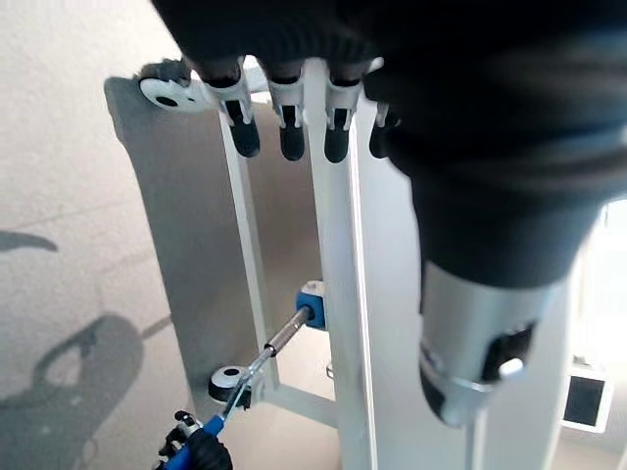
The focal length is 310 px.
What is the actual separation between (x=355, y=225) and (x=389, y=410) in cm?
23.1

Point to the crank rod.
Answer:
[283, 337]

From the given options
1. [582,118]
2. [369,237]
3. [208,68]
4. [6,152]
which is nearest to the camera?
[582,118]

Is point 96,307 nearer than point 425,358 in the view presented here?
No

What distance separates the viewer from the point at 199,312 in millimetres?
762

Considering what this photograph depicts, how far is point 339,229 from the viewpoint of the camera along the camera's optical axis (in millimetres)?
354

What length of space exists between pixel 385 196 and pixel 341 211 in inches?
2.19

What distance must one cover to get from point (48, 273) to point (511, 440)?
701mm

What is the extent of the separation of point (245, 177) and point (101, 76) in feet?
0.958

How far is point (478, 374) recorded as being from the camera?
7.3cm

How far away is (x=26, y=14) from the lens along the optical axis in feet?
1.426

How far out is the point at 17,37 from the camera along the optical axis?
430 millimetres

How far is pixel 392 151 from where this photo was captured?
7.0 centimetres

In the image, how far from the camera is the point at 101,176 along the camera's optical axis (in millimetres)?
552

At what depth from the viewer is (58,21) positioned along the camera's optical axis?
1.537 ft

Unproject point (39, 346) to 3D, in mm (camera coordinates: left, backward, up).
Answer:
(472, -509, -154)

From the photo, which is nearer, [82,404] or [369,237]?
[369,237]

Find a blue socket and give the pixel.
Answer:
(311, 304)

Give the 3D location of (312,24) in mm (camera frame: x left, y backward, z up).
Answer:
(2, -60, 45)
